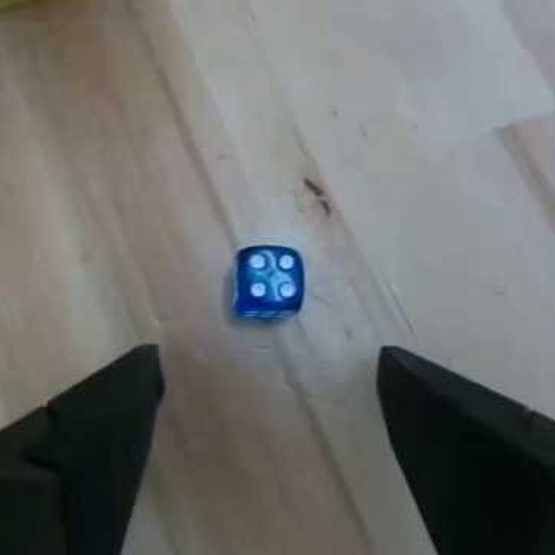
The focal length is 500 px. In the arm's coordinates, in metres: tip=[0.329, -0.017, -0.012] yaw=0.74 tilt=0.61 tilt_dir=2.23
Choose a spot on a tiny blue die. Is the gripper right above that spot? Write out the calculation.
Tiny blue die: pixel (269, 284)
Where the gripper would land: (268, 366)
Offset right in the picture ≈ -0.001 m
Offset up in the picture ≈ 0.016 m
Picture right, in the arm's axes = (cos(yaw), sin(yaw)) = (cos(0.74), sin(0.74)) = (0.738, 0.674)
Picture up, in the arm's axes = (-sin(yaw), cos(yaw)) = (-0.674, 0.738)
Move = offset right × picture right + offset up × picture up = -0.001 × (0.738, 0.674) + 0.016 × (-0.674, 0.738) = (-0.012, 0.011) m
New position = tip + move = (0.329, -0.017) + (-0.012, 0.011) = (0.317, -0.006) m
Distance to move = √((-0.012)² + 0.011²) = 0.016 m
Lined up (within 0.02 m)? 0.016 < 0.02, so yes
